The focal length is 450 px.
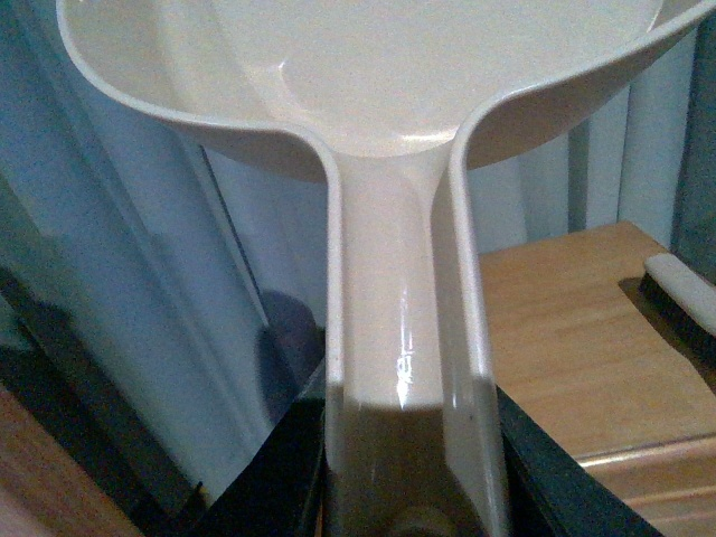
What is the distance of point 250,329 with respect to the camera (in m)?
0.786

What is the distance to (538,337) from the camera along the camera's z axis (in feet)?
1.845

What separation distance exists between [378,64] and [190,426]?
869 millimetres

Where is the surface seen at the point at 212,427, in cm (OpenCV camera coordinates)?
(-30.2, 31.9, 92.1)

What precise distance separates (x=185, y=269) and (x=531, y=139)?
66.6 centimetres

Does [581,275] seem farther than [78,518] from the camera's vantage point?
Yes

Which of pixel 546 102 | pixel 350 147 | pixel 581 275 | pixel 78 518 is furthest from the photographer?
pixel 581 275

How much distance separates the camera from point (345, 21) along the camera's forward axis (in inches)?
7.17

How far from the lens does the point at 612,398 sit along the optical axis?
0.460 m

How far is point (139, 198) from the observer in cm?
64.3

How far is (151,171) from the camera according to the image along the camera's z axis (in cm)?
62.3

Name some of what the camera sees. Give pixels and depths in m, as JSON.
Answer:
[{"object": "pinkish-beige scoop", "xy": [392, 168], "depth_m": 0.114}]

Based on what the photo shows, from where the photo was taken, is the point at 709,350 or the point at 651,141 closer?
the point at 709,350

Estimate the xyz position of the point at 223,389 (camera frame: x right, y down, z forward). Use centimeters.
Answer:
(-27.3, 23.5, 90.4)

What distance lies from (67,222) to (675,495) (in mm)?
830

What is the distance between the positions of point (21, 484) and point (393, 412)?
1.380 ft

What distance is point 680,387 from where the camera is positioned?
45.1 centimetres

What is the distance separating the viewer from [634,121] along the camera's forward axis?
2.202 ft
